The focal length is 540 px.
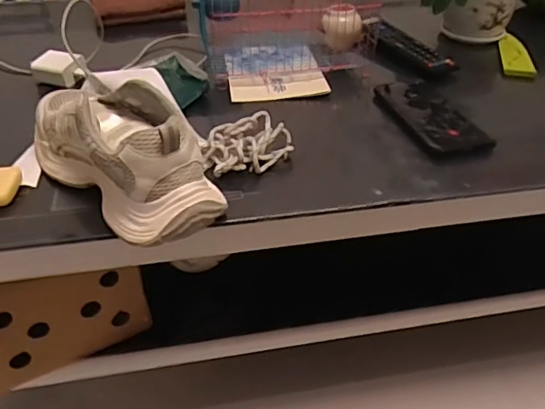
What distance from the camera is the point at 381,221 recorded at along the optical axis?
3.443 ft

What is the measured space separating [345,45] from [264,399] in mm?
650

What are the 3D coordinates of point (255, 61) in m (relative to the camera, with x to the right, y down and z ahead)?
(-0.024, -0.206, 0.785)

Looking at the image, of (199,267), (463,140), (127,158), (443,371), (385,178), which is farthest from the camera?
(443,371)

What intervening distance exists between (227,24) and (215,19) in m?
0.030

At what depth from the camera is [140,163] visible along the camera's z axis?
1.421 ft

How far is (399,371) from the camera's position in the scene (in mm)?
1098

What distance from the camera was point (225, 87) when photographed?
2.338ft

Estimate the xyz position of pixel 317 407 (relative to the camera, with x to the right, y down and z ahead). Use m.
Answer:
(0.083, 0.369, 0.990)

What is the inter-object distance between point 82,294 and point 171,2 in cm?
52.7

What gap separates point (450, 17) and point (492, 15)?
6.0 centimetres

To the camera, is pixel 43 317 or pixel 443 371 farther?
pixel 443 371

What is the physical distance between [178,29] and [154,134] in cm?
55.5

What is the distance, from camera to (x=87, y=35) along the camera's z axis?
891 millimetres

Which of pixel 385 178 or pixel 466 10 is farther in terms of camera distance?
pixel 385 178

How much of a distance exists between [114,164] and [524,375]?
37.07 inches

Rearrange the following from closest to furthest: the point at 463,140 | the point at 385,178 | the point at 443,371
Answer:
the point at 463,140 → the point at 385,178 → the point at 443,371

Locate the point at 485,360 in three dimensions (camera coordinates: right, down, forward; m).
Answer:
(0.433, 0.317, 1.104)

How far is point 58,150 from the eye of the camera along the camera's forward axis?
0.538 meters

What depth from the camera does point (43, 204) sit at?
0.535 meters

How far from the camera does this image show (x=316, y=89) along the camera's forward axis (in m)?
0.709

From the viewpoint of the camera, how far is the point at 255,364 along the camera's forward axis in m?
1.018

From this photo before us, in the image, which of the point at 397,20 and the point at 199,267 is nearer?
the point at 199,267
